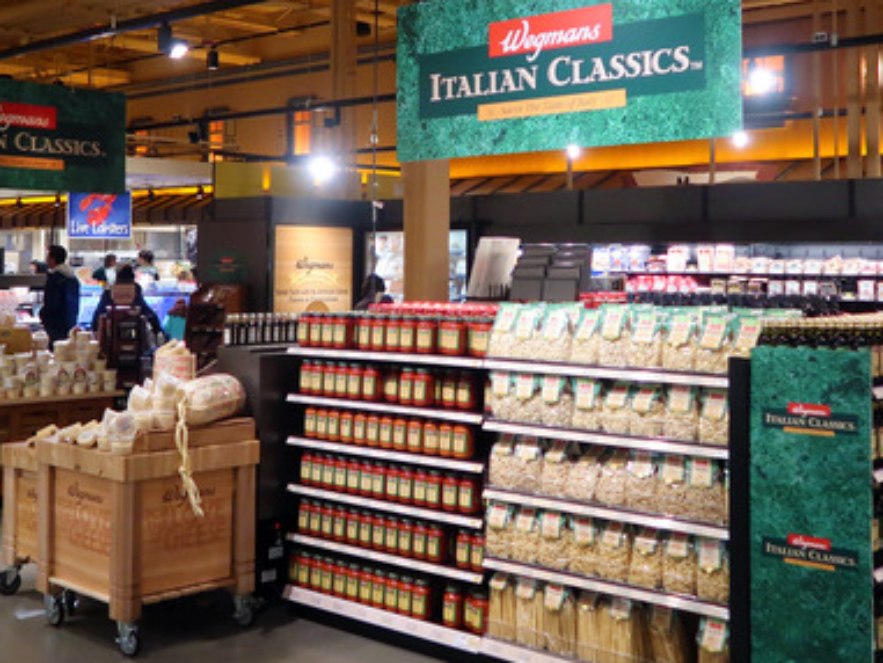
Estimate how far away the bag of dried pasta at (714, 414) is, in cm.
433.6
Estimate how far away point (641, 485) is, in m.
4.50
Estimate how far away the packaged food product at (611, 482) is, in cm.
459.4
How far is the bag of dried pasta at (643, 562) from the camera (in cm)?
445.3
